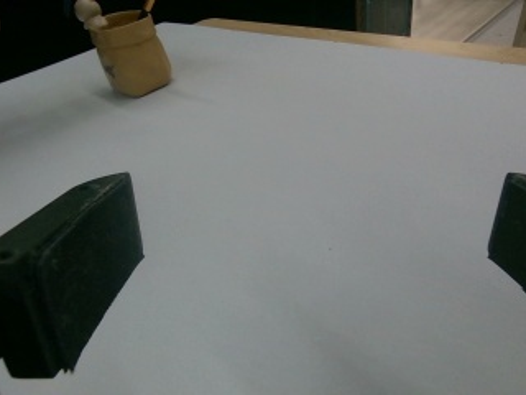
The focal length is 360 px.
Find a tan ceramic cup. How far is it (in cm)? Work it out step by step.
Position in the image: (132, 55)
Endpoints: (103, 64), (159, 41)
Span in the image = sqrt((159 - 103)**2 + (64 - 41)**2) = 61 px
Real span ~ 6.9 cm
Depth = focal length * real span / span in the image = 360 * 6.9 / 61 = 40.7 cm
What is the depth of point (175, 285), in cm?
20.0
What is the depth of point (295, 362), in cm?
15.8
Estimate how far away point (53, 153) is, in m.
0.340
